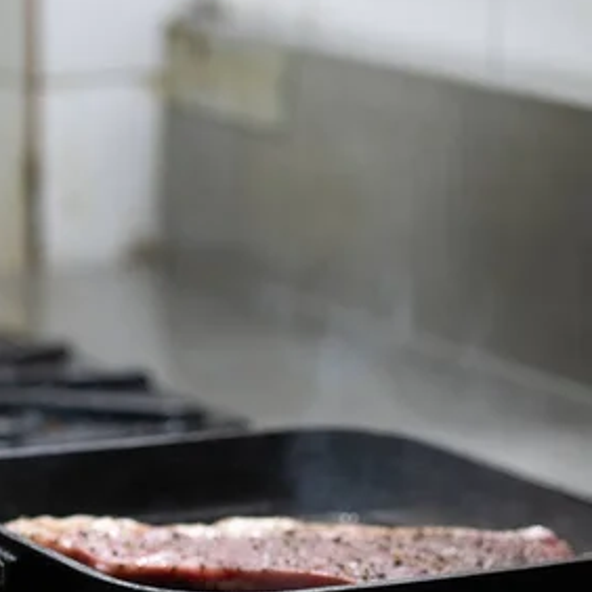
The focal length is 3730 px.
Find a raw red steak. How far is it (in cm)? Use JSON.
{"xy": [282, 553], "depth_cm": 133.9}
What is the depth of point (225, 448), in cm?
149.6
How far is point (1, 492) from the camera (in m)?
1.444
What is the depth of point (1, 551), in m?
1.294
